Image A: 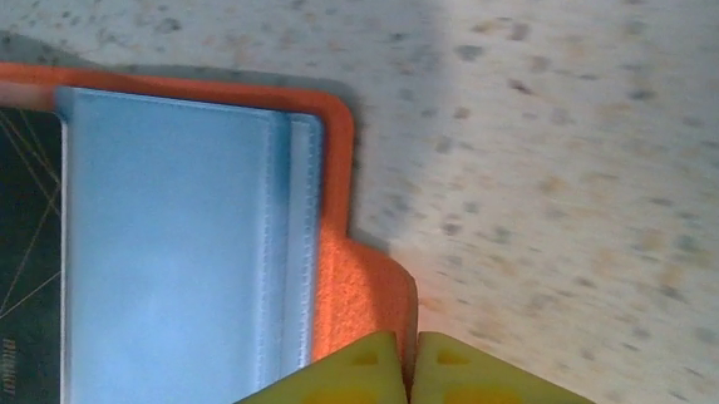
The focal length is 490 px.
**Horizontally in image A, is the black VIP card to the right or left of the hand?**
left

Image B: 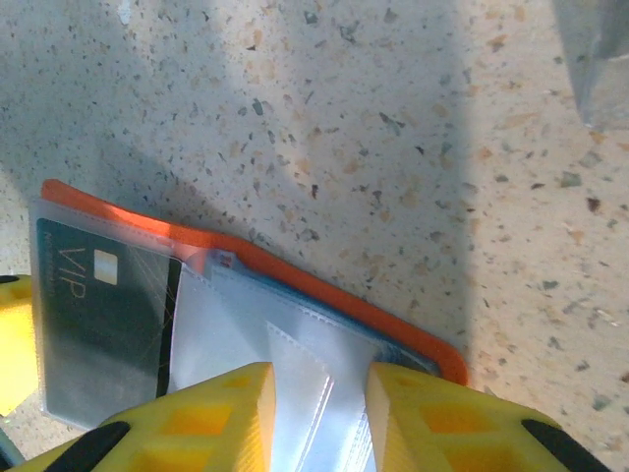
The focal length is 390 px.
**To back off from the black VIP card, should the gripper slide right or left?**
right

